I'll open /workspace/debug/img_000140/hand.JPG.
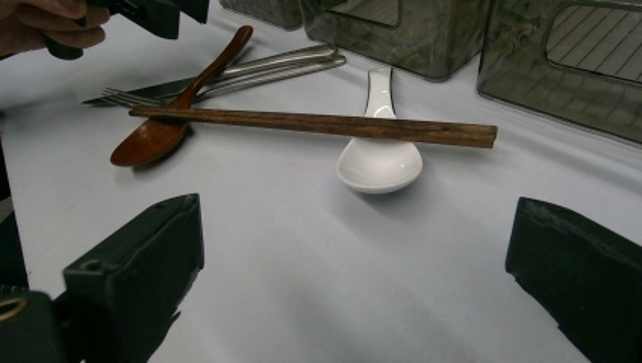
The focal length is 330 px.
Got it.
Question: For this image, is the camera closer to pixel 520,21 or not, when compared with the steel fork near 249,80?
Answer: Yes

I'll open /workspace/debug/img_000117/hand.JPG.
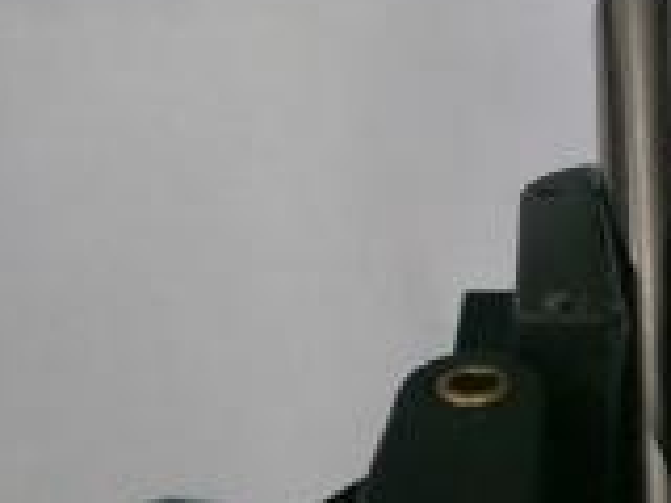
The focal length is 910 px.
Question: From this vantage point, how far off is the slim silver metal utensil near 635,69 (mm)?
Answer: Roughly 118 mm

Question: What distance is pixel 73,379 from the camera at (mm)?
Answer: Roughly 221 mm

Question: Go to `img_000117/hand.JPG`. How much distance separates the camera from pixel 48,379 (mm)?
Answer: Roughly 223 mm

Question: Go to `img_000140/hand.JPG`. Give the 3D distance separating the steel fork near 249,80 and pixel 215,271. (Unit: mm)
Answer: Roughly 164 mm

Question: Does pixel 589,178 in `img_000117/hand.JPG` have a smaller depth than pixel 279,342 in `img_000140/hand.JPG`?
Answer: Yes

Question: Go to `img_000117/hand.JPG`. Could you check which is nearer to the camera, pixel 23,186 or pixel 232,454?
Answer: Pixel 232,454

